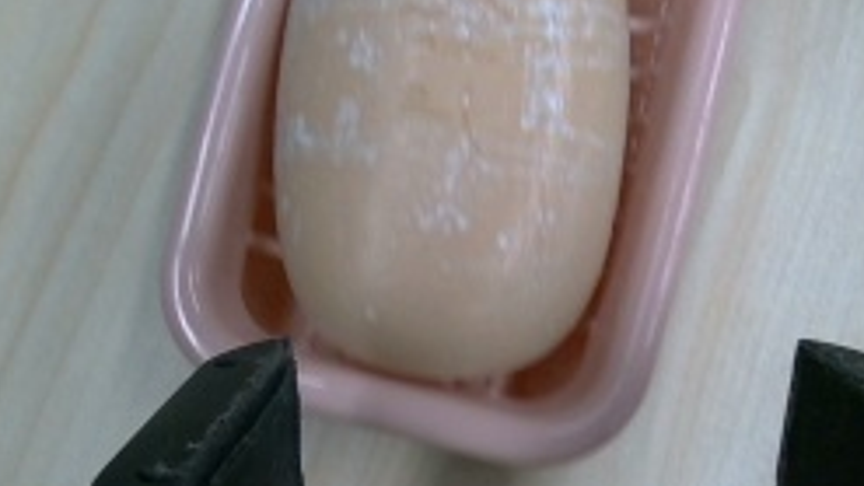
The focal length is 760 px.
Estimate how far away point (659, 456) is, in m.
0.158
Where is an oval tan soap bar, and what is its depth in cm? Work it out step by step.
Position in the image: (452, 96)
Opposite edges: (274, 150), (620, 150)
Size in the image = 620 - 274 = 346 px
Actual size: about 5.5 cm
Distance from the camera = focal length * actual size / size in the image = 760 * 5.5 / 346 = 12.1 cm
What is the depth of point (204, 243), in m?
0.132
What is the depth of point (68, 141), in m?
0.160
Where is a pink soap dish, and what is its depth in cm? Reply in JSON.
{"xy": [540, 414], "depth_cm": 12.8}
